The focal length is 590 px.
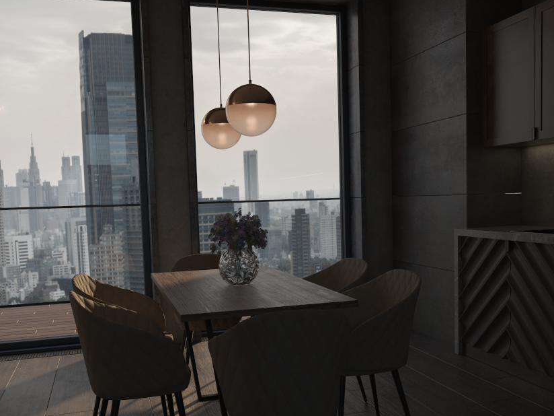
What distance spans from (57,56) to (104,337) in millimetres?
3348

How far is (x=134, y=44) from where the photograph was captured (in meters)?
5.16

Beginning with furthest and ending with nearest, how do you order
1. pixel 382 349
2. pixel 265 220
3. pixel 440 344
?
pixel 265 220 → pixel 440 344 → pixel 382 349

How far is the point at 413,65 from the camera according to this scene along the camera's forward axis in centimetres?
520

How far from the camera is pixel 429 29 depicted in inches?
194

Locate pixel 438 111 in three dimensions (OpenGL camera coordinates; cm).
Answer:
(130, 77, -484)

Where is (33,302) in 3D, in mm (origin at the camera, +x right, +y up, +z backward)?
(-2056, -798, -4978)

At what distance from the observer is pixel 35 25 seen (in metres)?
4.98

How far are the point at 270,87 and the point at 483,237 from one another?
2.45 m

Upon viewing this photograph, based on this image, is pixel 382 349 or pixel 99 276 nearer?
pixel 382 349

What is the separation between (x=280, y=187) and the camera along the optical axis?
5587mm

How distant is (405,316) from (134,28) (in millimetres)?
3630

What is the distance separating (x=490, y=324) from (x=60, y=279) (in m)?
3.47

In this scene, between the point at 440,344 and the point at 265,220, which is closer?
the point at 440,344

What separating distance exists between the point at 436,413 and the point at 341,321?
1.52 metres

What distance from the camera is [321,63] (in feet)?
18.7

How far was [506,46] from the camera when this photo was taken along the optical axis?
13.9 ft

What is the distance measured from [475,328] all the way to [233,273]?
212 cm

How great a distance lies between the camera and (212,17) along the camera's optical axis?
5395 mm

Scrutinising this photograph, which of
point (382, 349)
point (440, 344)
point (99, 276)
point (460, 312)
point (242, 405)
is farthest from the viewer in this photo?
point (99, 276)

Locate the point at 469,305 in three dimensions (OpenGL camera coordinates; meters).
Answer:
(1.40, -0.71, -4.28)

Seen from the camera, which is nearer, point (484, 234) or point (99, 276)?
point (484, 234)

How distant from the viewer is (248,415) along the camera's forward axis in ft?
6.83
